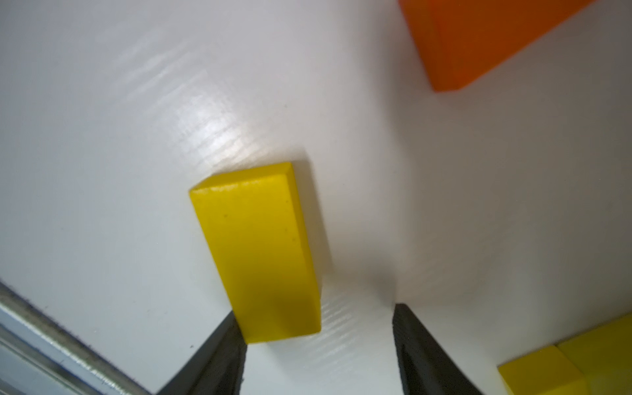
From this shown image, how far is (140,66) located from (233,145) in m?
0.03

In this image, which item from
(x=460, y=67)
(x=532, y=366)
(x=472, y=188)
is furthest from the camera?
(x=532, y=366)

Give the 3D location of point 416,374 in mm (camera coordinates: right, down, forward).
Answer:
(36, 60, 80)

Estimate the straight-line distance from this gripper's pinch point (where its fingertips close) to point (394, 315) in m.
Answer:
0.03

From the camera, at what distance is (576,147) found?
0.08 m

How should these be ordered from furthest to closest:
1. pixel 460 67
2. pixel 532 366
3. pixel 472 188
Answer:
1. pixel 532 366
2. pixel 472 188
3. pixel 460 67

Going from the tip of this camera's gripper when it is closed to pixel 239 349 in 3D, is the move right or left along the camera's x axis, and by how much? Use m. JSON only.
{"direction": "left", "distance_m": 0.031}

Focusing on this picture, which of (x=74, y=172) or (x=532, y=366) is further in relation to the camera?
(x=532, y=366)

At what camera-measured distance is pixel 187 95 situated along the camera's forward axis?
2.61 inches

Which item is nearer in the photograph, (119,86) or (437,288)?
(119,86)

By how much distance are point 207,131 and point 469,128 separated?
0.285 feet

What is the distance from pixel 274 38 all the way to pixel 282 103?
0.63 inches

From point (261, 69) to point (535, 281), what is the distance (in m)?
0.14

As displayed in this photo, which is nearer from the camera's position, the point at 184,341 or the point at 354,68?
the point at 354,68

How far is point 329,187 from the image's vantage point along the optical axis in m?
0.08

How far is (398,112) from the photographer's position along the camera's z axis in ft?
0.23

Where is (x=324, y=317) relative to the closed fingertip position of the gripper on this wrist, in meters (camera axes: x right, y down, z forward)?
(0.003, 0.000, 0.004)

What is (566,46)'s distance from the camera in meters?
0.07

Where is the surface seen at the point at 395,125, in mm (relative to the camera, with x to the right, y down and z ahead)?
(26, -22, 73)

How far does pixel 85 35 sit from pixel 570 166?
0.16 m

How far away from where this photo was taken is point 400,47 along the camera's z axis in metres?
0.06

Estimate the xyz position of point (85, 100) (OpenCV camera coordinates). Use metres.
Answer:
(-0.068, -0.026, 0.065)

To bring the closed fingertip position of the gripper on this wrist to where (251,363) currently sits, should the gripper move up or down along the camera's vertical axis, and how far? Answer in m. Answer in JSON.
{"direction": "down", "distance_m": 0.024}

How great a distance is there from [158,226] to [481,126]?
118 mm

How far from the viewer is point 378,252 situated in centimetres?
9.0

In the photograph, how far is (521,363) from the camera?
11.1cm

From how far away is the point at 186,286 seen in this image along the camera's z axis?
0.09m
